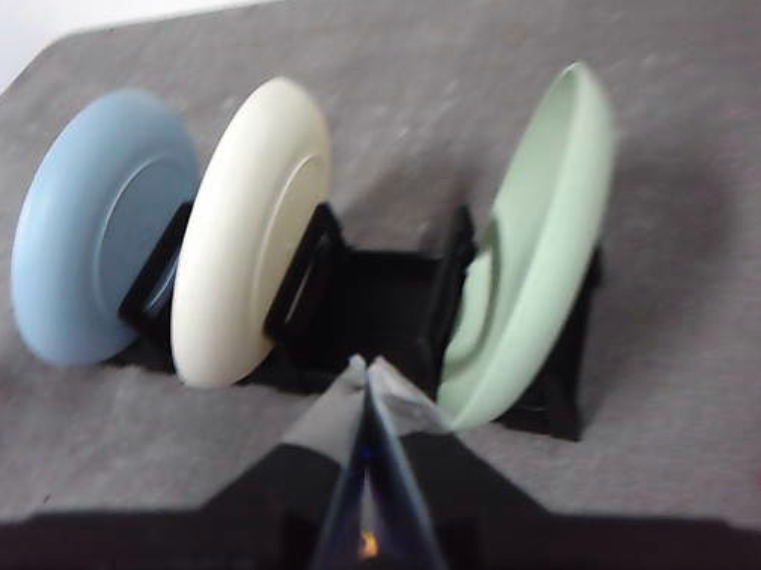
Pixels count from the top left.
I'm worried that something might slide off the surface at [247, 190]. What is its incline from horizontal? 87°
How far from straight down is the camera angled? 41°
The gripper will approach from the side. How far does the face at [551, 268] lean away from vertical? 25°
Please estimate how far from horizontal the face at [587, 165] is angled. 62°
